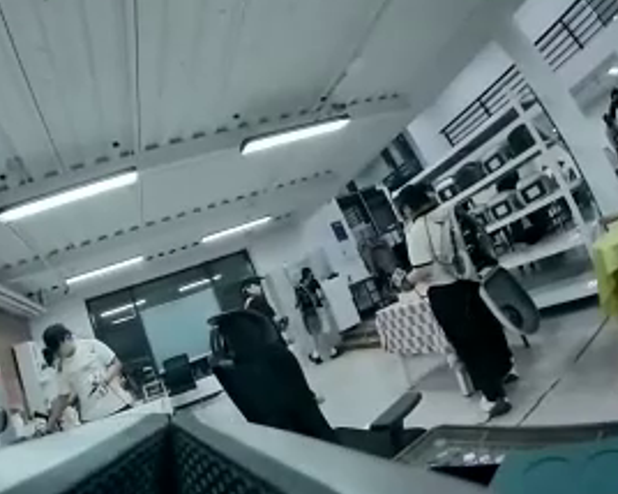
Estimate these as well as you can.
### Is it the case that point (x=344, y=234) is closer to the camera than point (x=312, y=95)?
No

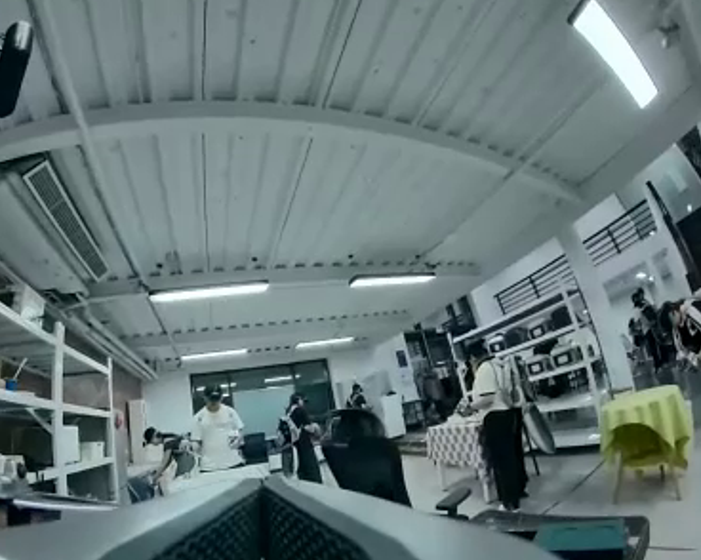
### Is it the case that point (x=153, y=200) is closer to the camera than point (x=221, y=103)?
No

